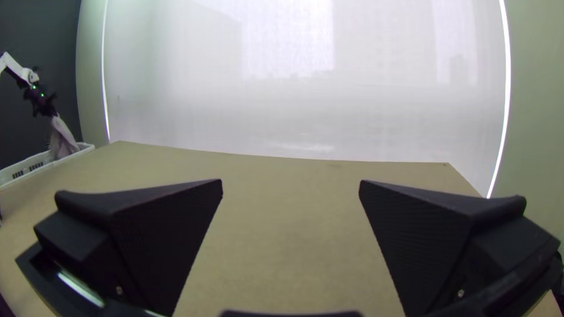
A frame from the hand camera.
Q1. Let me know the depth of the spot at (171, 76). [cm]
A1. Measured from the camera, the spot at (171, 76) is 76.0 centimetres away.

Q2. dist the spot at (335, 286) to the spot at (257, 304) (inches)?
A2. The straight-line distance between the spot at (335, 286) and the spot at (257, 304) is 3.3 inches.

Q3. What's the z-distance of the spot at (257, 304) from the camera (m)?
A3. The depth of the spot at (257, 304) is 0.190 metres.

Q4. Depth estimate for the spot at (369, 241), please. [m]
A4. The estimated depth of the spot at (369, 241) from the camera is 0.268 metres.

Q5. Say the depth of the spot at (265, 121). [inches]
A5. The spot at (265, 121) appears at a camera distance of 27.8 inches.

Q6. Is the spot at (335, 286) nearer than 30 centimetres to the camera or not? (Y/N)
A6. Y

